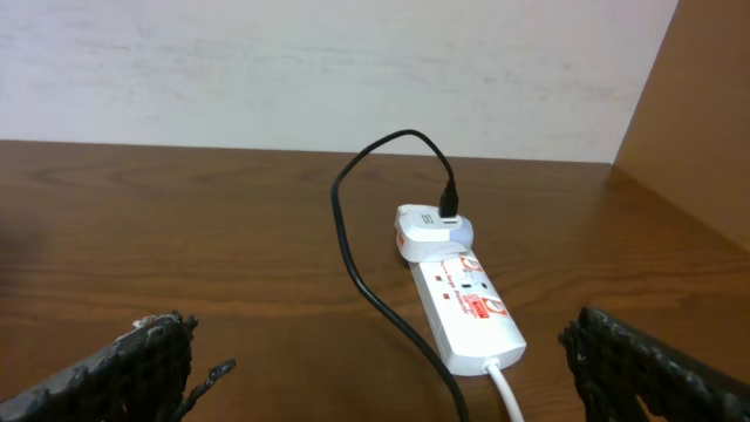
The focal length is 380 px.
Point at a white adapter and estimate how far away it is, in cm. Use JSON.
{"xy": [481, 340], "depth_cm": 28.3}
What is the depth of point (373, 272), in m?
0.374
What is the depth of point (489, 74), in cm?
59.3
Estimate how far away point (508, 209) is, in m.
0.513
